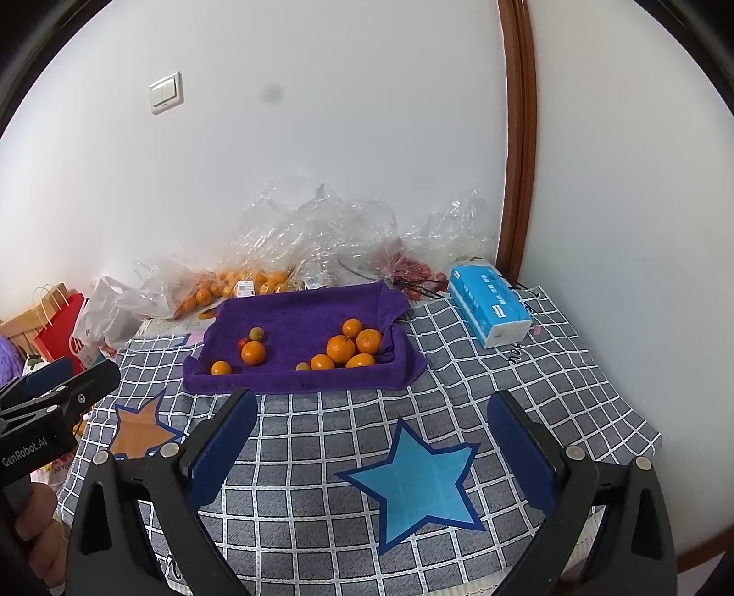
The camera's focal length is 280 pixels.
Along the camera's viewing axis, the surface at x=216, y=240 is sixty centimetres out.
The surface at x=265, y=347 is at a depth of forty-six centimetres.
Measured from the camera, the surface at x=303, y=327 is fifty centimetres away.
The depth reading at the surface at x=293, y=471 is twenty-nine centimetres.
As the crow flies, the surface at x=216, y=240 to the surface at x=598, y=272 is eighty-four centimetres.
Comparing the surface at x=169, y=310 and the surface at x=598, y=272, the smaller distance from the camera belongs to the surface at x=598, y=272.
